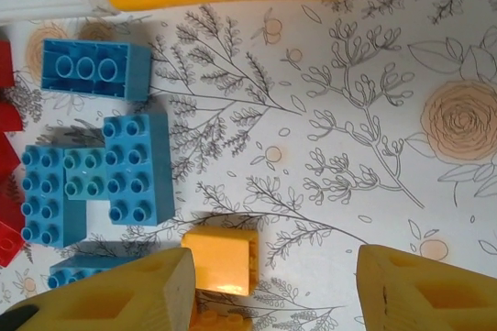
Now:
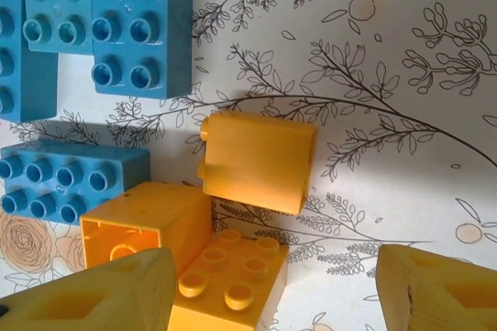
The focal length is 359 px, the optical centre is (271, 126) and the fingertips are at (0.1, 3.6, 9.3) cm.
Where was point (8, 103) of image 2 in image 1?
[55, 235]
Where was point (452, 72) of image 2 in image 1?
[334, 190]
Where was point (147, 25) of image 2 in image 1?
[140, 182]
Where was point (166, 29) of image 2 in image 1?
[153, 182]
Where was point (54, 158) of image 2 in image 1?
[86, 270]
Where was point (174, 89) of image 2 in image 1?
[162, 216]
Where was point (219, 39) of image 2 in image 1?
[189, 179]
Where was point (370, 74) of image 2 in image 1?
[285, 195]
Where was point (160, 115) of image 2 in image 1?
[156, 231]
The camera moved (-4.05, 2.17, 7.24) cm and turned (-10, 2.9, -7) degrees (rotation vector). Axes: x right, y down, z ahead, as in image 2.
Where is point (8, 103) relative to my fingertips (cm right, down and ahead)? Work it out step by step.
In image 1: (55, 235)
Lens distortion: small
Corrected for the turn = (55, 235) rotated by (10, -2.9, 7) degrees = (29, 144)
Parallax in y = 144 - 103 = 41 px
Pixels from centre = 144 - 126 = 18 px
Depth = (focal length × move down - pixels from centre × move ahead) / parallax = (359 × 2.17 - 18 × 7.24) / 41 = (779.03 - 130.32) / 41 = 648.71 / 41 = 15.8 cm
Right of the camera = (x - centre x) × depth / focal length = (8 - 271) × 15.8 / 359 = -11.6 cm
Down from the camera = (y - centre y) × depth / focal length = (103 - 126) × 15.8 / 359 = -1.0 cm
Offset = (right, down, depth) - fingertips = (-11.6, -1.0, 15.8) - (0.1, 3.6, 9.3) = (-11.7, -4.6, 6.5) cm
If I closed now, would that point be between the fingertips? no
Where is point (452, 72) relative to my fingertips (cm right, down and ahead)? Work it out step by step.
In image 1: (334, 190)
Lens distortion: small
Corrected for the turn = (334, 190) rotated by (10, -2.9, 7) degrees = (310, 132)
Parallax in x = 310 - 452 = -142 px
Pixels from centre = 310 - 271 = 39 px
Depth = (focal length × move right - pixels from centre × move ahead) / parallax = (359 × (-4.05) - 39 × 7.24) / (-142) = (-1453.95 - 282.36) / (-142) = -1736.31 / (-142) = 12.2 cm
Right of the camera = (x - centre x) × depth / focal length = (452 - 271) × 12.2 / 359 = 6.2 cm
Down from the camera = (y - centre y) × depth / focal length = (72 - 126) × 12.2 / 359 = -1.8 cm
Offset = (right, down, depth) - fingertips = (6.2, -1.8, 12.2) - (0.1, 3.6, 9.3) = (6.1, -5.4, 2.9) cm
If I closed now, would that point be between the fingertips? no
